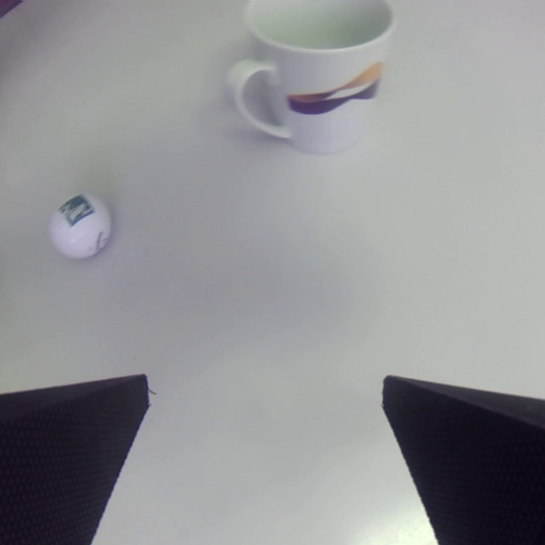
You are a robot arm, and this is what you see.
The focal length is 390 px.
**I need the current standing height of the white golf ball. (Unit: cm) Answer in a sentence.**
Its top is 4.2 cm up.

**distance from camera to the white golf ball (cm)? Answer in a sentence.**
The depth is 21.8 cm.

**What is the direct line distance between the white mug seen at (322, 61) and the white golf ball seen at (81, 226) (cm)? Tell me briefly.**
roughly 16.8 cm

